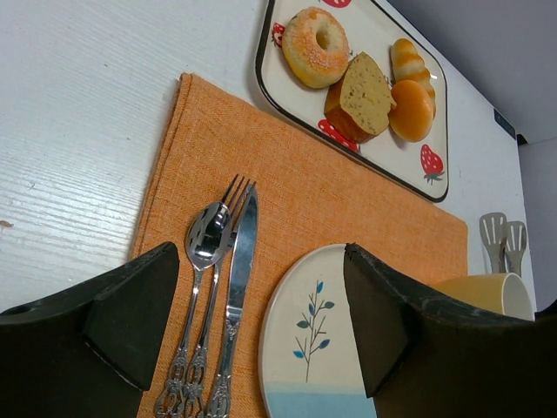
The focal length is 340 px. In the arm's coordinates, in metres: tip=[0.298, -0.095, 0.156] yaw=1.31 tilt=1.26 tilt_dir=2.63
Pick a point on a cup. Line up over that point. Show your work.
Cup: at (501, 293)
Where the gripper would land: (155, 277)
Gap right in the picture ~ 0.331 m
Gap up in the picture ~ -0.006 m
Picture right, in the arm's axes = (cos(yaw), sin(yaw)) = (cos(1.31), sin(1.31)) = (0.258, 0.966)
Picture up, in the arm's axes = (-sin(yaw), cos(yaw)) = (-0.966, 0.258)
Move = gap right * picture right + gap up * picture up = 0.331 * (0.258, 0.966) + (-0.006) * (-0.966, 0.258) = (0.091, 0.318) m
New position = tip + move = (0.298, -0.095) + (0.091, 0.318) = (0.389, 0.223) m
Length of the move = sqrt(0.091**2 + 0.318**2) = 0.331 m
Already lined up (within 0.02 m)? 0.331 >= 0.02, so no
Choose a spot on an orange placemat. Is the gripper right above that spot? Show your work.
Orange placemat: at (319, 199)
Where the gripper would land: (155, 277)
Gap right in the picture ~ 0.161 m
Gap up in the picture ~ 0.090 m
Picture right, in the arm's axes = (cos(yaw), sin(yaw)) = (cos(1.31), sin(1.31)) = (0.258, 0.966)
Picture up, in the arm's axes = (-sin(yaw), cos(yaw)) = (-0.966, 0.258)
Move = gap right * picture right + gap up * picture up = 0.161 * (0.258, 0.966) + 0.090 * (-0.966, 0.258) = (-0.045, 0.179) m
New position = tip + move = (0.298, -0.095) + (-0.045, 0.179) = (0.253, 0.084) m
Length of the move = sqrt((-0.045)**2 + 0.179**2) = 0.185 m
Lined up (within 0.02 m)? 0.185 >= 0.02, so no
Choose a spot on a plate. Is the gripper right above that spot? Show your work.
Plate: at (401, 160)
Where the gripper would land: (155, 277)
Gap right in the picture ~ 0.326 m
Gap up in the picture ~ 0.182 m
Picture right, in the arm's axes = (cos(yaw), sin(yaw)) = (cos(1.31), sin(1.31)) = (0.258, 0.966)
Picture up, in the arm's axes = (-sin(yaw), cos(yaw)) = (-0.966, 0.258)
Move = gap right * picture right + gap up * picture up = 0.326 * (0.258, 0.966) + 0.182 * (-0.966, 0.258) = (-0.092, 0.362) m
New position = tip + move = (0.298, -0.095) + (-0.092, 0.362) = (0.206, 0.267) m
Length of the move = sqrt((-0.092)**2 + 0.362**2) = 0.374 m
Lined up (within 0.02 m)? 0.374 >= 0.02, so no
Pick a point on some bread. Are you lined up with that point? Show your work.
Bread: at (359, 104)
Where the gripper would land: (155, 277)
Gap right in the picture ~ 0.210 m
Gap up in the picture ~ 0.215 m
Picture right, in the arm's axes = (cos(yaw), sin(yaw)) = (cos(1.31), sin(1.31)) = (0.258, 0.966)
Picture up, in the arm's axes = (-sin(yaw), cos(yaw)) = (-0.966, 0.258)
Move = gap right * picture right + gap up * picture up = 0.210 * (0.258, 0.966) + 0.215 * (-0.966, 0.258) = (-0.154, 0.258) m
New position = tip + move = (0.298, -0.095) + (-0.154, 0.258) = (0.144, 0.163) m
Length of the move = sqrt((-0.154)**2 + 0.258**2) = 0.300 m
Lined up (within 0.02 m)? 0.300 >= 0.02, so no
